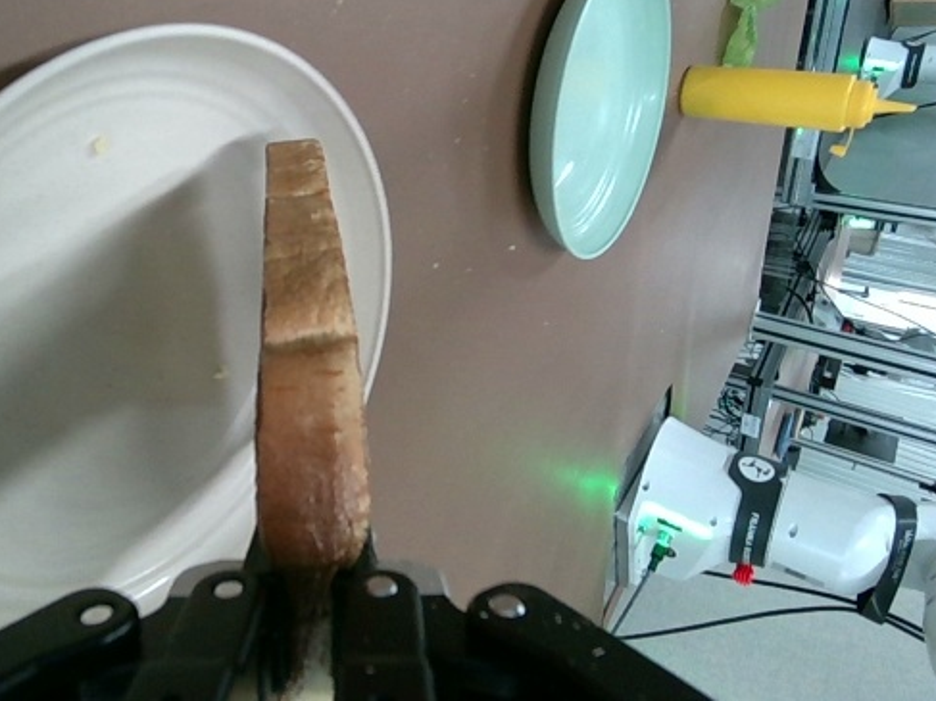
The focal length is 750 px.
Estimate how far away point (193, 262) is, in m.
0.248
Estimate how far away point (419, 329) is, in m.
0.405
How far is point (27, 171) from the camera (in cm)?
19.5
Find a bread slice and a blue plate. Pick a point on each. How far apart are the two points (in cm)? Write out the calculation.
Bread slice: at (312, 479), depth ≈ 11.7 cm
Blue plate: at (602, 77), depth ≈ 52.9 cm
Offset in the image plane ≈ 23.8 cm
Depth offset = 52.9 - 11.7 = 41.2 cm
Straight-line distance = √(offset in the image plane² + depth offset²) = √(23.8² + 41.2²) = 47.6 cm
